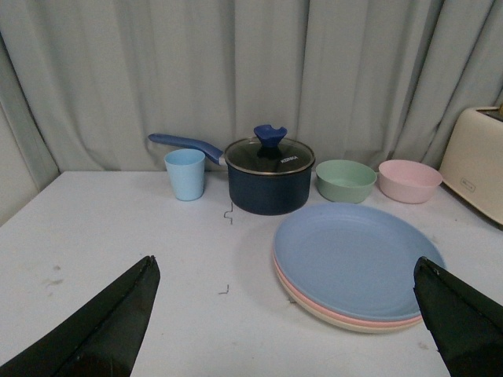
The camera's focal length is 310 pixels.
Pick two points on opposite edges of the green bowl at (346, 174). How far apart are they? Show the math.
Real size ~ 10.9 cm
Edge pixels: (317, 179), (373, 183)
Size in the image = sqrt((373 - 317)**2 + (183 - 179)**2) = 56 px
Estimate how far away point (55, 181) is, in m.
0.680
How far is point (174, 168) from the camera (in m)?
0.569
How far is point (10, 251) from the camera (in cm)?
49.2
